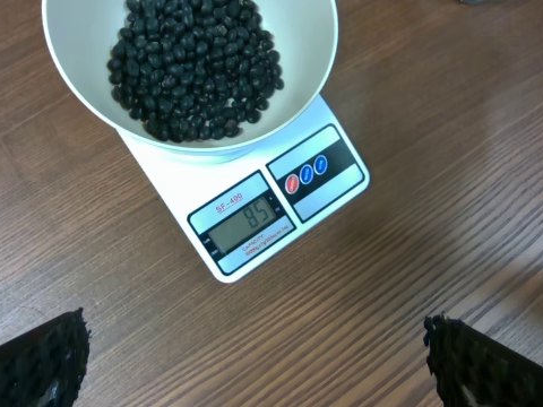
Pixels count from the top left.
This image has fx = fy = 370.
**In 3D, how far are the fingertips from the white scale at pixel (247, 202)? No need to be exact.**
Approximately 19 centimetres

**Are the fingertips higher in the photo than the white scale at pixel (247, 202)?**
No

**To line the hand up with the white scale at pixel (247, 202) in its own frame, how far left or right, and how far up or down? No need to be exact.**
1 centimetre left / 5 centimetres down

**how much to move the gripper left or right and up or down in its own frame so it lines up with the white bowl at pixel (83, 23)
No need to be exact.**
12 centimetres left, 7 centimetres up

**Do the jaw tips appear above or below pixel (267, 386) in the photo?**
Above

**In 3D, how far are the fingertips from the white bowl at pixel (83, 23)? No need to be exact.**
Approximately 23 centimetres

